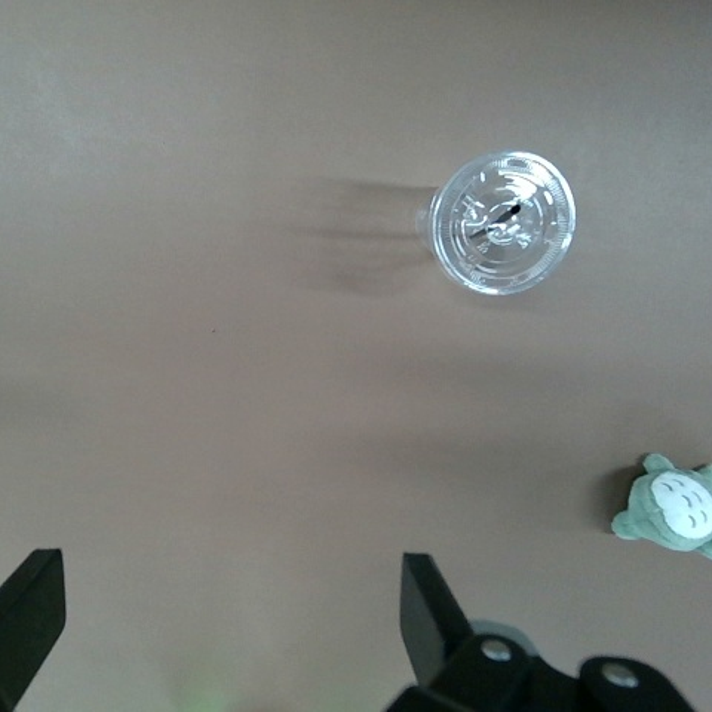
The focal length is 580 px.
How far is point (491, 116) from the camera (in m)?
0.509
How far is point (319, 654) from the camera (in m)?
0.651
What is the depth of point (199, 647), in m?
0.650
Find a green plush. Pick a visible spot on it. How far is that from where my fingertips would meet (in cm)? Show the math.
Where the fingertips would meet: at (238, 567), depth ≈ 16.4 cm
Green plush: at (680, 508), depth ≈ 53.2 cm
Ahead = object depth - fingertip depth = 53.2 - 16.4 = 36.8 cm
Right of the fingertips ≈ 38.8 cm
Down from the fingertips ≈ 8.0 cm
Straight-line distance = sqrt(ahead^2 + right^2 + down^2) = sqrt(36.8^2 + 38.8^2 + 8.0^2) = 54.1 cm
